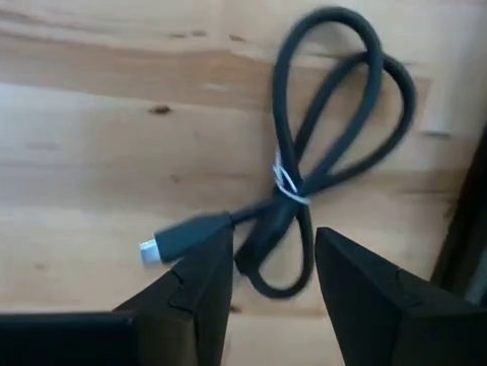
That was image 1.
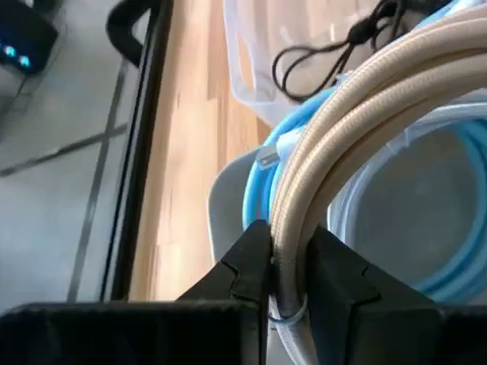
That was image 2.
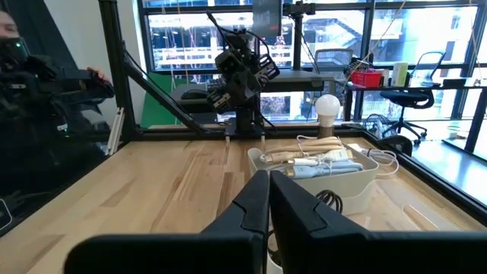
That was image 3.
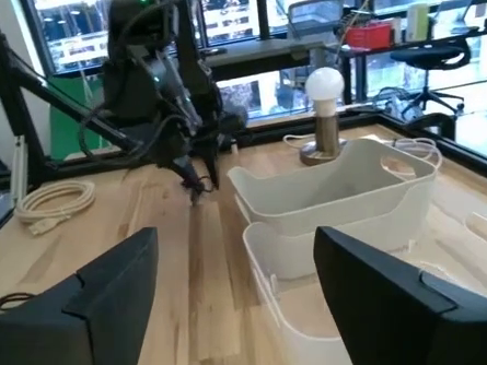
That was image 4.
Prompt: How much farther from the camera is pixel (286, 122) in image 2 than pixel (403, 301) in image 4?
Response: 0.084 meters

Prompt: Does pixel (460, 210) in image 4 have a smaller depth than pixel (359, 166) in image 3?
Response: no

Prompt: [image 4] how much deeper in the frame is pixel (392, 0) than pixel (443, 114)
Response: roughly 2.842 meters

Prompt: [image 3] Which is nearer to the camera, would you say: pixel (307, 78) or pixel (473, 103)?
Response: pixel (307, 78)

